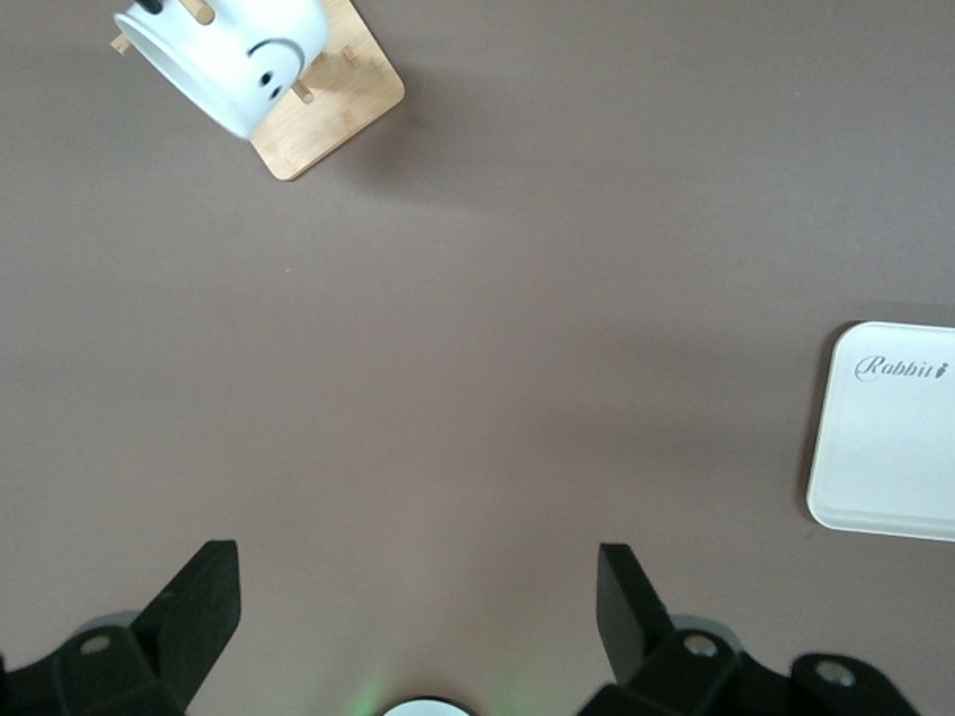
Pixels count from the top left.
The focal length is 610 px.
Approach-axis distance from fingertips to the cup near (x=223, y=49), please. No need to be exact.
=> About 0.19 m.
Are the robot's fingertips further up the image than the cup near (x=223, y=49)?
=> No.
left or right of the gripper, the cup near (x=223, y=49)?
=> Left.
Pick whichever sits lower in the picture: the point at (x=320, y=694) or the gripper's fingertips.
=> The point at (x=320, y=694).
